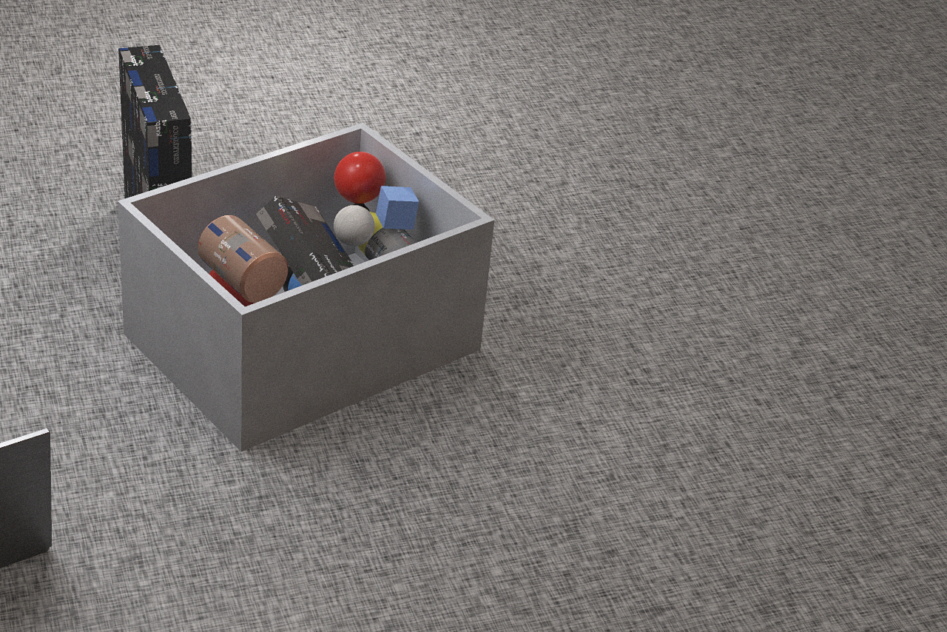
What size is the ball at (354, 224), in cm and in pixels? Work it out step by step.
Real size ≈ 5.5 cm
Opposite edges: (339, 240), (368, 211)
Size in the image = √((368 - 339)² + (240 - 211)²) = 41 px
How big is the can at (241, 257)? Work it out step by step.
Real size ≈ 12.5 cm
Opposite edges: (206, 227), (279, 290)
Size in the image = √((279 - 206)² + (290 - 227)²) = 96 px
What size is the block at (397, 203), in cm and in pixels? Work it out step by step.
Real size ≈ 5.8 cm
Opposite edges: (396, 228), (398, 186)
Size in the image = √((398 - 396)² + (228 - 186)²) = 42 px
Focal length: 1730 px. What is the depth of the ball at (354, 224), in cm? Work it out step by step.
Distance from the camera = focal length · real size / size in the image = 1730 · 5.5 / 41 = 232.1 cm
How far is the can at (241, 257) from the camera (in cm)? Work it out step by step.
Distance from the camera = focal length · real size / size in the image = 1730 · 12.5 / 96 = 225.3 cm
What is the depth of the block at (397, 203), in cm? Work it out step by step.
Distance from the camera = focal length · real size / size in the image = 1730 · 5.8 / 42 = 238.9 cm
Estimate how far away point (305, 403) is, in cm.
227.3
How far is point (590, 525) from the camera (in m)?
2.18
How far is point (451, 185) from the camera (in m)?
2.81
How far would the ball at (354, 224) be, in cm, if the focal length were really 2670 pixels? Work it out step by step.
Distance from the camera = focal length · real size / size in the image = 2670 · 5.5 / 41 = 358.2 cm
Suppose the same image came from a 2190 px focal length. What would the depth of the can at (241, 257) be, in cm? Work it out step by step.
Distance from the camera = focal length · real size / size in the image = 2190 · 12.5 / 96 = 285.2 cm
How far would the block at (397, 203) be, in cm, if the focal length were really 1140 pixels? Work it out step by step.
Distance from the camera = focal length · real size / size in the image = 1140 · 5.8 / 42 = 157.4 cm
